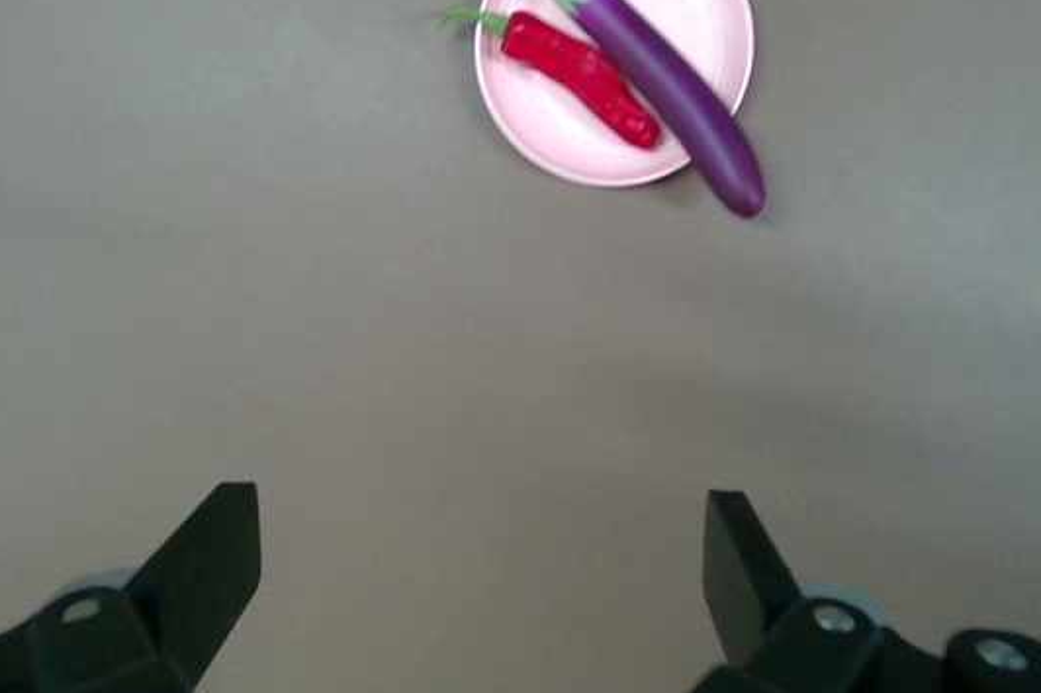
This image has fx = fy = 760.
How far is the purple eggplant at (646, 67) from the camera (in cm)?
50.7
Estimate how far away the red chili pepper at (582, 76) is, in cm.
54.1
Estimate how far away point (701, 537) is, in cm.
60.1
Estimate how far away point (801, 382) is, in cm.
58.6
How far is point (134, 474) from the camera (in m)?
0.613
